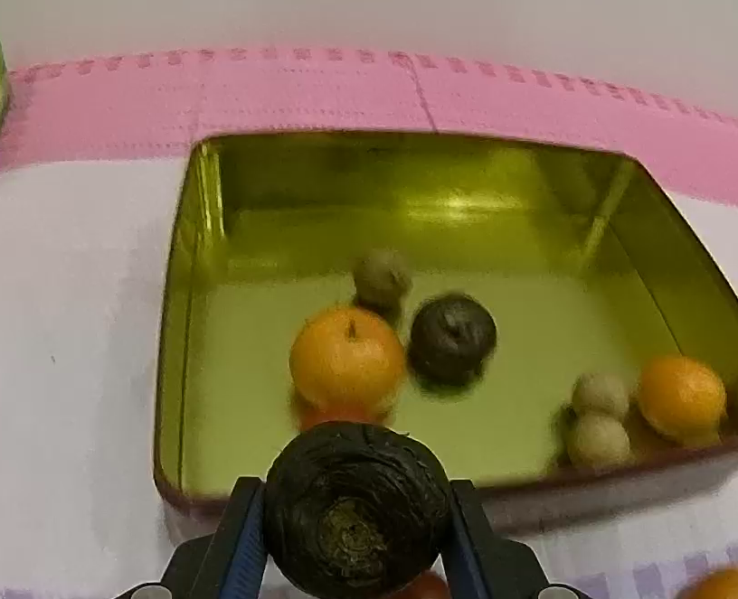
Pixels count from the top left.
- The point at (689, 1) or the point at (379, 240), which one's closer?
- the point at (379, 240)
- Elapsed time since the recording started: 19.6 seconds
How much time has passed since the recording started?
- 19.6 seconds have passed since the recording started.
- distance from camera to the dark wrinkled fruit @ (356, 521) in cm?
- 10.1 cm
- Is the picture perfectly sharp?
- No, it looks somewhat soft and blurry.
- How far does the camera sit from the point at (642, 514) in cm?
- 19.2 cm
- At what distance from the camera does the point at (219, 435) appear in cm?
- 19.7 cm
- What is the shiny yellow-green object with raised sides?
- It is a rectangular metal tin or tray.
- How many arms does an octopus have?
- An octopus has eight arms.
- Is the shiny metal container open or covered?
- Open.
